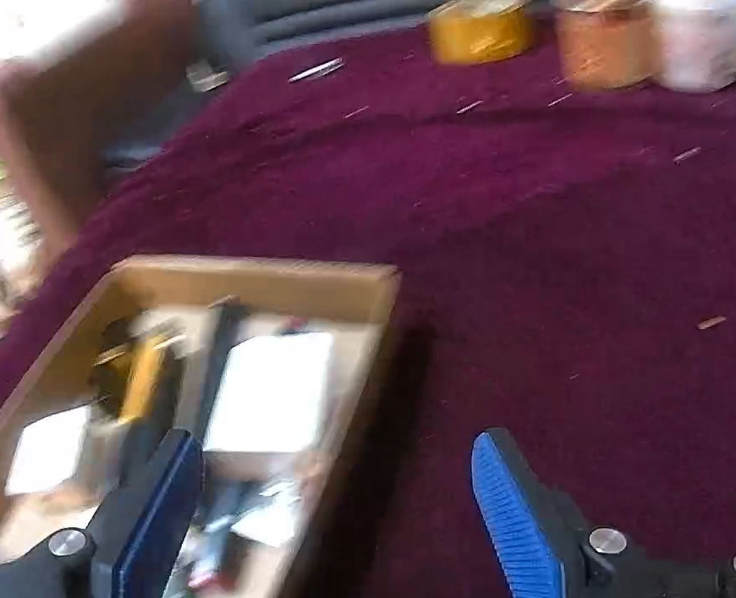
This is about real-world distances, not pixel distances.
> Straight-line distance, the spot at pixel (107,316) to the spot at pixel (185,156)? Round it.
The spot at pixel (107,316) and the spot at pixel (185,156) sit about 25 cm from each other.
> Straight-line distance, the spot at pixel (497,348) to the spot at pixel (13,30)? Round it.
The spot at pixel (497,348) and the spot at pixel (13,30) sit about 273 cm from each other.
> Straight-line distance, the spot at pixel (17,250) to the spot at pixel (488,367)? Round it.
The spot at pixel (17,250) and the spot at pixel (488,367) sit about 167 cm from each other.
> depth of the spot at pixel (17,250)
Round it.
The depth of the spot at pixel (17,250) is 140 cm.
